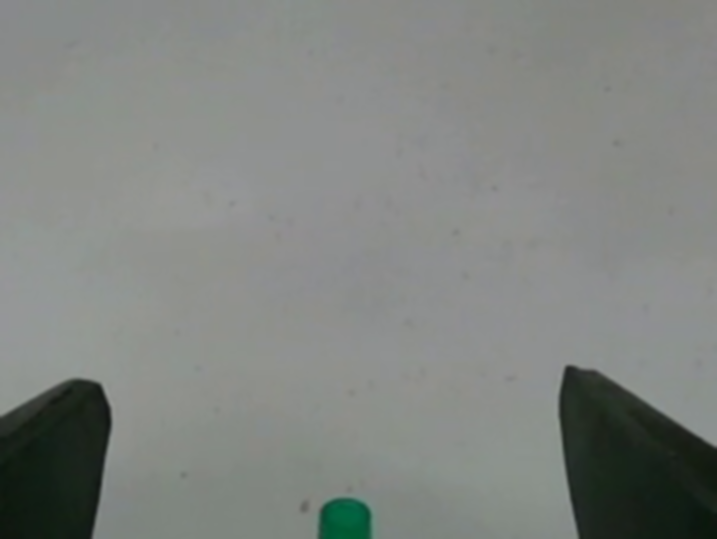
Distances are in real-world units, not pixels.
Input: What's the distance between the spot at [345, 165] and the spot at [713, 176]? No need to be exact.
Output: The spot at [713, 176] lies at a distance from the spot at [345, 165] of about 14 cm.
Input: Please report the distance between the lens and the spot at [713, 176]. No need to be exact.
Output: The spot at [713, 176] has a depth from the camera of 27 cm.
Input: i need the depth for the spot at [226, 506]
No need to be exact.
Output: The distance from the camera to the spot at [226, 506] is 40 cm.
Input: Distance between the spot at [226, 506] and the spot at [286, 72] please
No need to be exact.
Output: A straight line from the spot at [226, 506] to the spot at [286, 72] would be 18 cm long.
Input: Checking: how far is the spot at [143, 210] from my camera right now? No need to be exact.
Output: The distance from the camera to the spot at [143, 210] is 43 cm.
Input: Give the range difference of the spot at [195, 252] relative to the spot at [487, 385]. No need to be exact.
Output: The depth of the spot at [195, 252] minus the depth of the spot at [487, 385] comes out to 9 cm.
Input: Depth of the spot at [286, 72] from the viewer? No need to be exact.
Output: The spot at [286, 72] appears at a camera distance of 37 cm.
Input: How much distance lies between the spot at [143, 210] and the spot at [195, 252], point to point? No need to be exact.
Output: Going straight from the spot at [143, 210] to the spot at [195, 252] covers 4 cm.
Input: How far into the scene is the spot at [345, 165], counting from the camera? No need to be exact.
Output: The range from the camera to the spot at [345, 165] is 36 cm.
